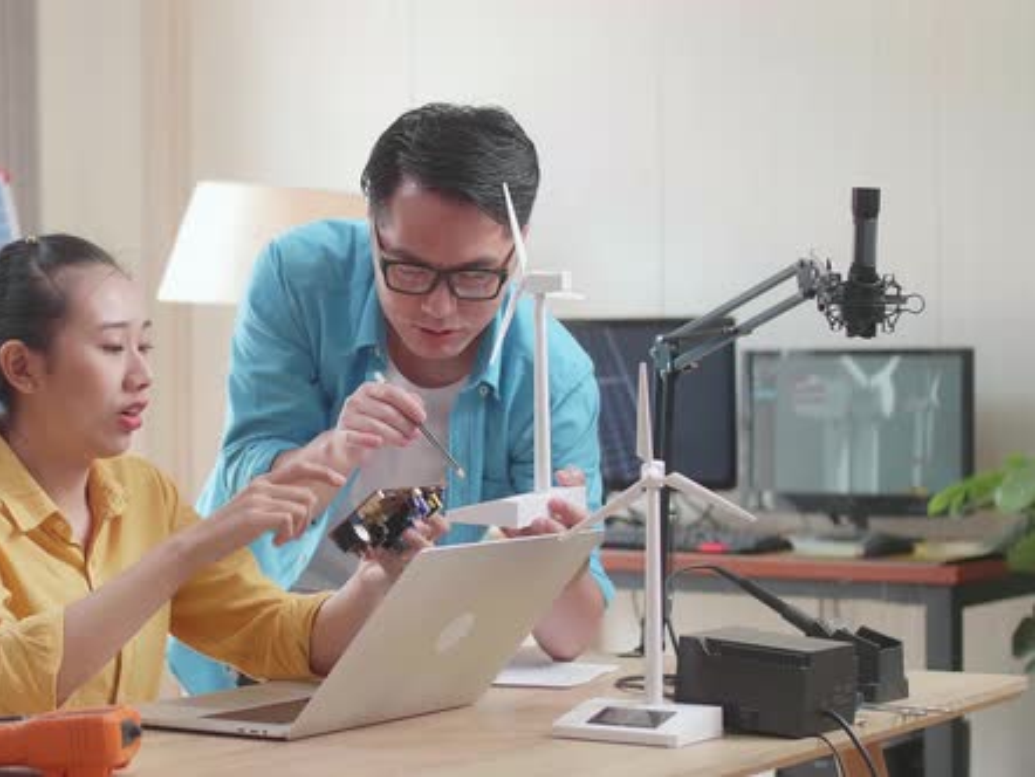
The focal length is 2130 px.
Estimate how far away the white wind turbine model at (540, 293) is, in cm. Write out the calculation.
Edge pixels: (508, 184), (449, 521)
Real span across the line of sight ≈ 31.9 cm
Span in pixels = √((508 − 449)² + (521 − 184)²) = 342 px
Depth = focal length × real span ÷ span in pixels = 2130 × 31.9 ÷ 342 = 198.7 cm
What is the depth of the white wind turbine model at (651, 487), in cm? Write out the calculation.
Edge pixels: (646, 364), (593, 741)
Real span across the line of sight ≈ 33.8 cm
Span in pixels = √((646 − 593)² + (741 − 364)²) = 381 px
Depth = focal length × real span ÷ span in pixels = 2130 × 33.8 ÷ 381 = 189.0 cm
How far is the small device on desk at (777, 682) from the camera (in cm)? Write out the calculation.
Edge pixels: (675, 674), (859, 692)
Real span across the line of sight ≈ 16.3 cm
Span in pixels = √((859 − 675)² + (692 − 674)²) = 185 px
Depth = focal length × real span ÷ span in pixels = 2130 × 16.3 ÷ 185 = 187.7 cm
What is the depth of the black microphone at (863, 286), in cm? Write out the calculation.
Edge pixels: (852, 188), (902, 315)
Real span across the line of sight ≈ 12.6 cm
Span in pixels = √((902 − 852)² + (315 − 188)²) = 136 px
Depth = focal length × real span ÷ span in pixels = 2130 × 12.6 ÷ 136 = 197.3 cm
